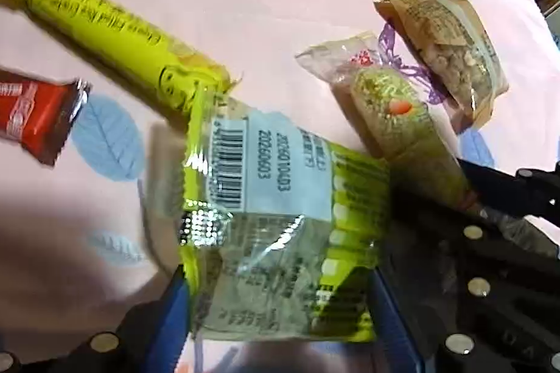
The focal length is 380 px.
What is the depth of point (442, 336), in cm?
7.7
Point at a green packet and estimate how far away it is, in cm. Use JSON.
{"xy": [286, 210], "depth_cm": 11.1}
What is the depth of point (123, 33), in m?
0.129
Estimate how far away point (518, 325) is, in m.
0.078
